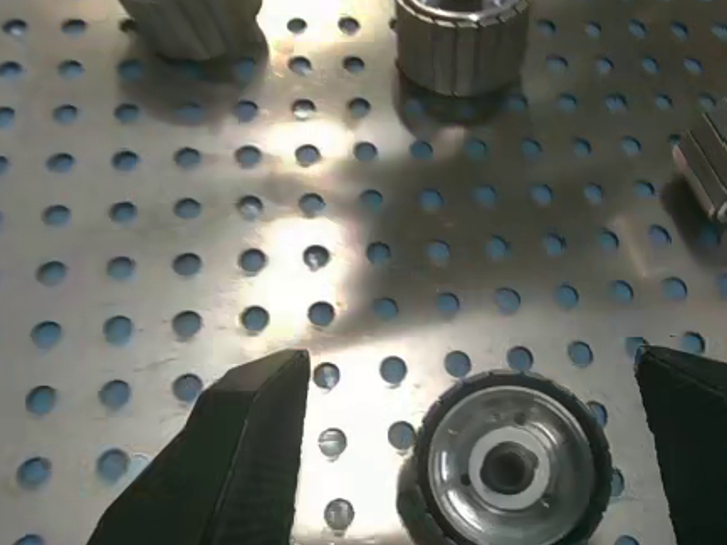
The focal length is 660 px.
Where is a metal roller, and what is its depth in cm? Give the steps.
Location: (462, 0)
Edge pixels: (397, 24), (528, 24)
Apparent span = 528 - 397 = 131 px
Physical span ≈ 3.4 cm
Depth = focal length * physical span / apparent span = 660 * 3.4 / 131 = 17.1 cm
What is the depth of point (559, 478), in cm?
11.4
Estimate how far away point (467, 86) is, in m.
0.175
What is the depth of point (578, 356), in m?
0.155
